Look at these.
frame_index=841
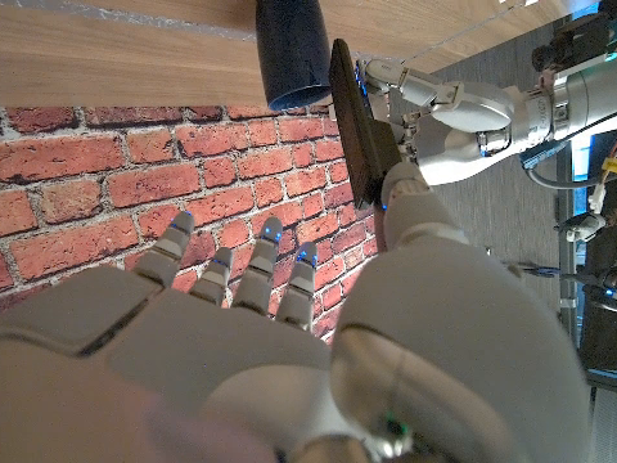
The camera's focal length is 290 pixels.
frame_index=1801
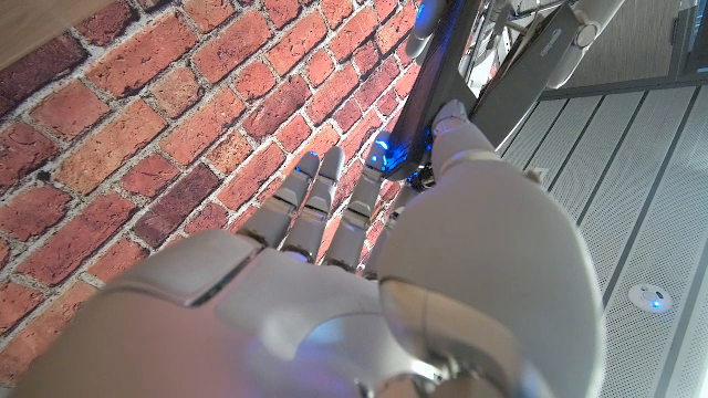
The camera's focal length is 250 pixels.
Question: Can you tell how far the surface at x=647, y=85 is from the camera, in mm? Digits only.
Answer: 1494

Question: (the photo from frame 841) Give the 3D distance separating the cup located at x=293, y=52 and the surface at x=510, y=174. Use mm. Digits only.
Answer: 1848

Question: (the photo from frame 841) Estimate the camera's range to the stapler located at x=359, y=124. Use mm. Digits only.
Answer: 231

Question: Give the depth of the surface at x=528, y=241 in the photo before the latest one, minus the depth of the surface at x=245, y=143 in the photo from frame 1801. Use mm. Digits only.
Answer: 1189

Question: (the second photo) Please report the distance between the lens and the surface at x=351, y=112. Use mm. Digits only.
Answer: 710

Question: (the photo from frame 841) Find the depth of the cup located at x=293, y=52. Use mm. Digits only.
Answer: 306

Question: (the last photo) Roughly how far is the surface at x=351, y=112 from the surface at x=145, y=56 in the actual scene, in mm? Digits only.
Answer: 451

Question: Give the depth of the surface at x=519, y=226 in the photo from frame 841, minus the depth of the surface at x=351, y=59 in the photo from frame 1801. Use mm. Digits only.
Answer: 1094

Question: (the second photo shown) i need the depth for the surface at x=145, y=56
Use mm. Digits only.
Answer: 452

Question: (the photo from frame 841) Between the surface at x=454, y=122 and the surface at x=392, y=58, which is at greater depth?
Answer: surface at x=392, y=58

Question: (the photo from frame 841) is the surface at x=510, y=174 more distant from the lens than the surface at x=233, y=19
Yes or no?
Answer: yes

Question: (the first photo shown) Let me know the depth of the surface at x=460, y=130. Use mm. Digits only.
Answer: 292

